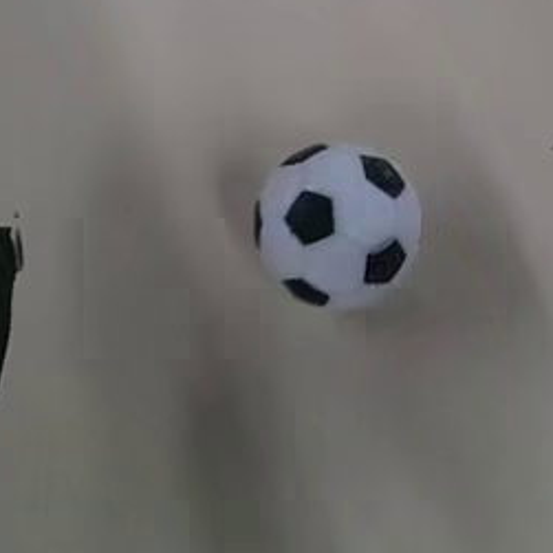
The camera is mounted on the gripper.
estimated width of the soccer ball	23 mm
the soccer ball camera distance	113 mm
